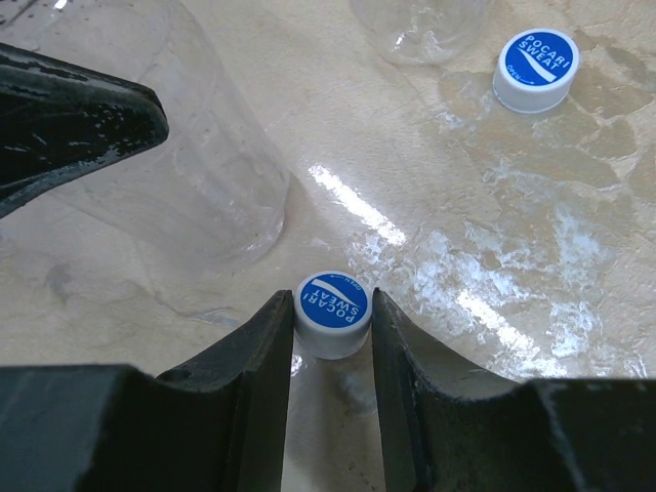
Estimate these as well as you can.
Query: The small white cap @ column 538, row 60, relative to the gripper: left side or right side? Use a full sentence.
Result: With the gripper as reference, the small white cap @ column 538, row 60 sits to the right.
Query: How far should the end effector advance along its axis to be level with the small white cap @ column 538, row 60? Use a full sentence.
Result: For the fingertips to be even with the small white cap @ column 538, row 60, the arm must advance 75 millimeters.
